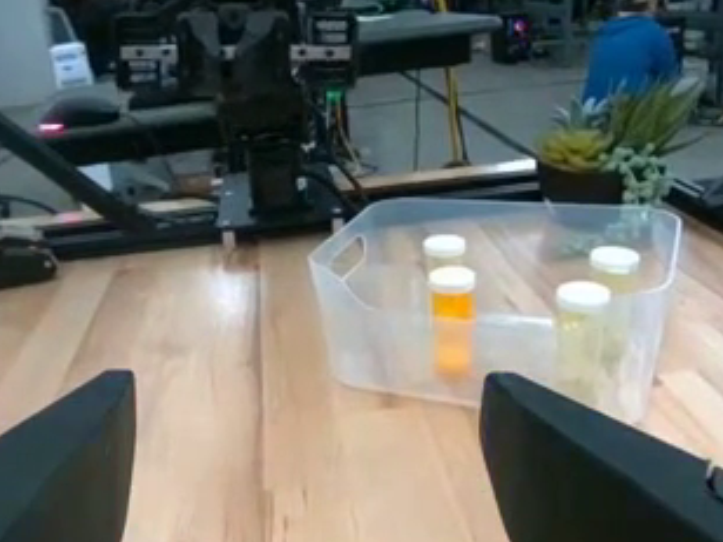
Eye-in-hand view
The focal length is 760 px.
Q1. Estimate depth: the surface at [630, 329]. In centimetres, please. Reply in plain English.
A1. The surface at [630, 329] appears at a camera distance of 40.5 cm.

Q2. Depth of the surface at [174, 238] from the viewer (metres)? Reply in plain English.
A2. The surface at [174, 238] appears at a camera distance of 0.728 m.

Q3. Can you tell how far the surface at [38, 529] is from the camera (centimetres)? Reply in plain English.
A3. The range from the camera to the surface at [38, 529] is 6.5 cm.

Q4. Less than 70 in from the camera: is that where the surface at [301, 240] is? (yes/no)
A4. yes

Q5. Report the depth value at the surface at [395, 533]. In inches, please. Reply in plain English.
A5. The surface at [395, 533] lies at roughly 13.7 in from the camera.

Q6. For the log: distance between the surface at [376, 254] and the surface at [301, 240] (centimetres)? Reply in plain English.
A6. The segment joining the surface at [376, 254] and the surface at [301, 240] has a length of 17.7 cm.

